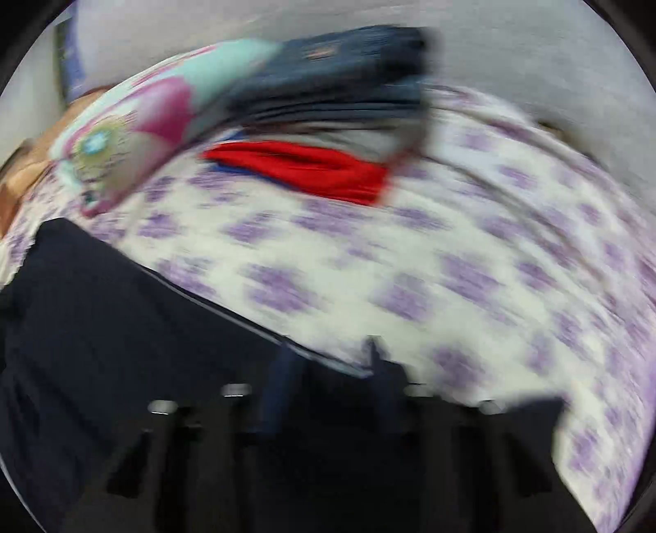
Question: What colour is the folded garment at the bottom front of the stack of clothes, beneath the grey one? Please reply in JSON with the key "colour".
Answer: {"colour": "red"}

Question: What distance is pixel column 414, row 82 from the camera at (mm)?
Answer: 190 mm

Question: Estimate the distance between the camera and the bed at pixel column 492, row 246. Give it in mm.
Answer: 253 mm

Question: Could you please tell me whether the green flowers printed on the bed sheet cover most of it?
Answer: The flowers are purple, not green.

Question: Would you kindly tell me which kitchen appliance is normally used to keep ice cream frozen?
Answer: A freezer.

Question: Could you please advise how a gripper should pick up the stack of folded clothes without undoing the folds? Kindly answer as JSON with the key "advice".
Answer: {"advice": "Support the whole stack from underneath, keep it level, and lift slowly so the layers don't slide or unfold."}

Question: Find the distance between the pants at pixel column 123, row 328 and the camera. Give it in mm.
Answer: 169 mm

